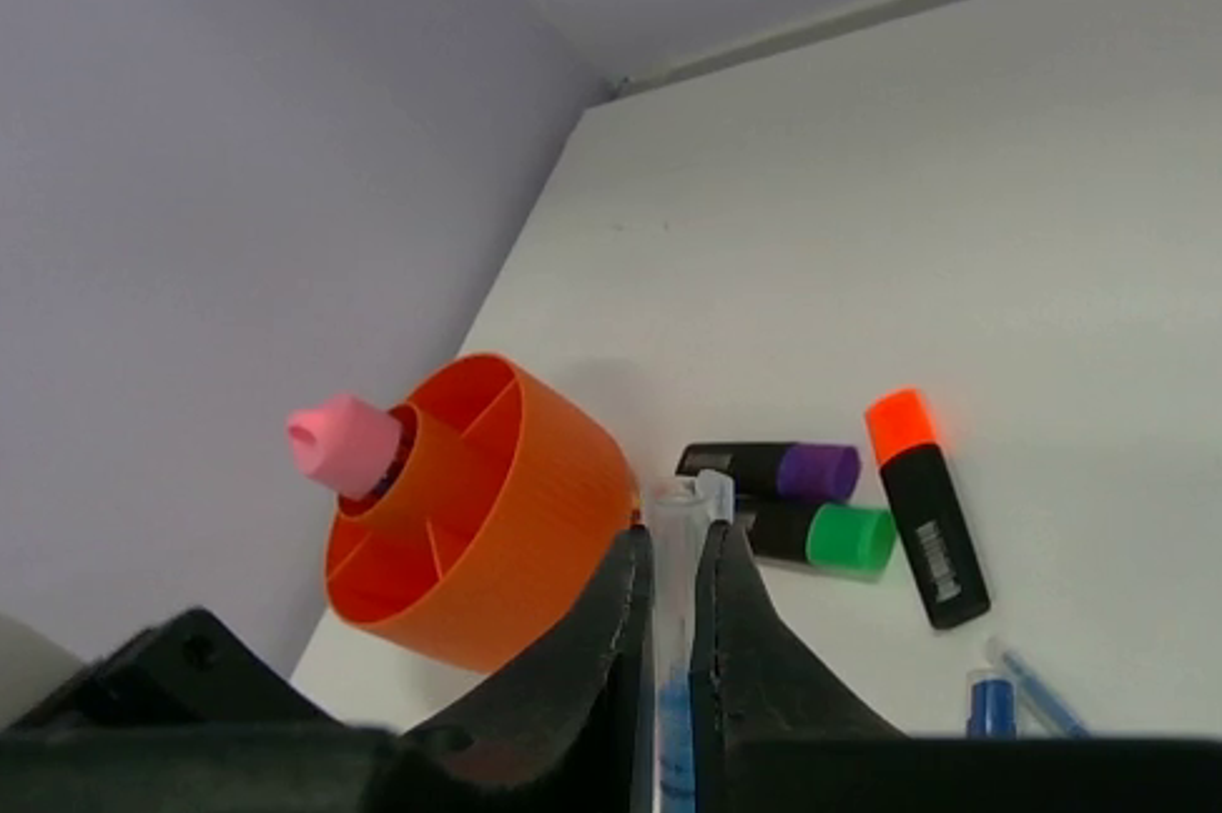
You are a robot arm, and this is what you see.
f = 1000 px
the pink-capped bottle located at column 345, row 437 grip opening (centimetres) = 5
line length the orange holder located at column 515, row 545 to the pink-capped bottle located at column 345, row 437 (centimetres) = 9
range to the pink-capped bottle located at column 345, row 437 (centimetres) = 43
